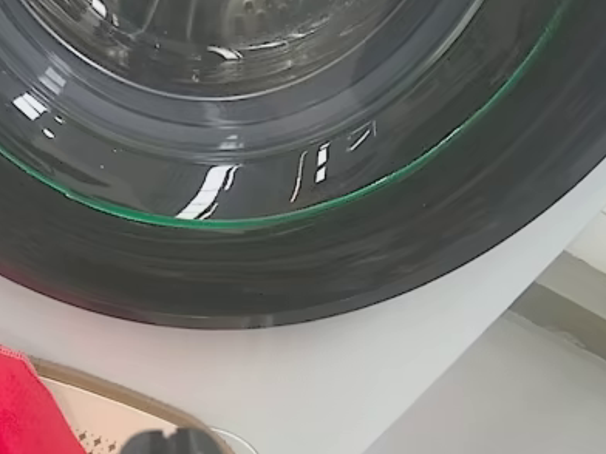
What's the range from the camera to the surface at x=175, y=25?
464 mm
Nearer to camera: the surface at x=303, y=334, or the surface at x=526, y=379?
the surface at x=303, y=334
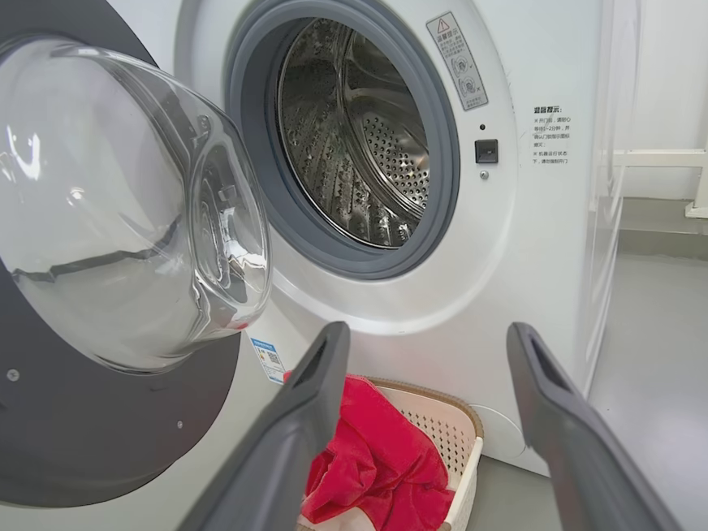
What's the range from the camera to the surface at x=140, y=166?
334 mm
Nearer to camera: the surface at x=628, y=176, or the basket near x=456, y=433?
the basket near x=456, y=433
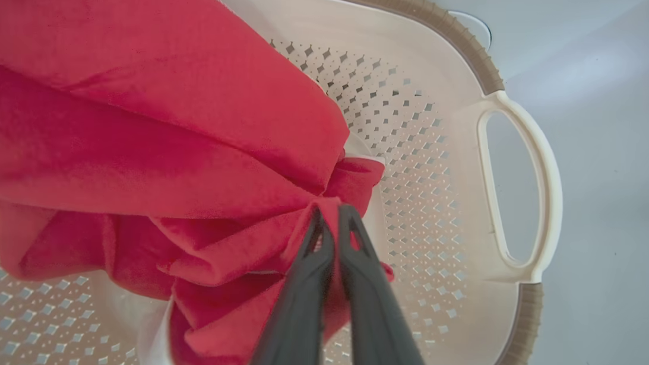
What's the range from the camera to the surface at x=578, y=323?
365 mm
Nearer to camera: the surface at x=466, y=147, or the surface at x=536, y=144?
the surface at x=536, y=144
